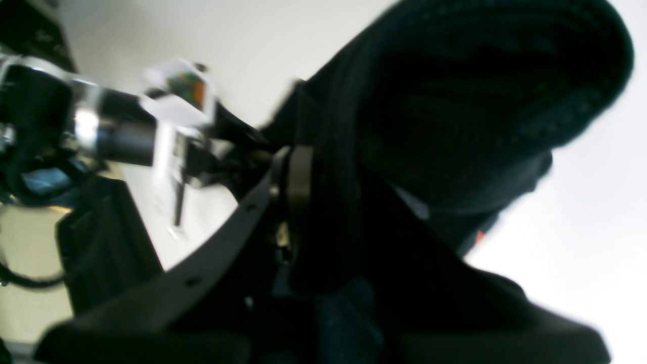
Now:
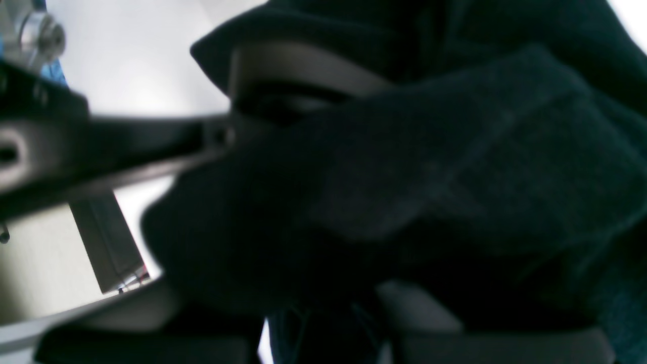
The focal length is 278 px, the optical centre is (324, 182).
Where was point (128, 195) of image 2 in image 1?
[166, 251]
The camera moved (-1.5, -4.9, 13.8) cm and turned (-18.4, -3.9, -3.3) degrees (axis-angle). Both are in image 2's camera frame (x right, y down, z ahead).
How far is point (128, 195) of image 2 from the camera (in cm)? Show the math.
Same point in image 1: (166, 251)
Lens distortion: small
Corrected for the turn = (166, 251) rotated by (18.4, 3.9, 3.3) degrees = (192, 151)
Shift in x = 192 - 128 = 64 px
Pixels from centre = 192 - 324 = -132 px
Depth = (focal length * move right - pixels from centre * move ahead) / shift = (278 * (-1.5) - (-132) * 13.8) / 64 = (-417 - (-1821.6)) / 64 = 1404.6 / 64 = 21.9 cm
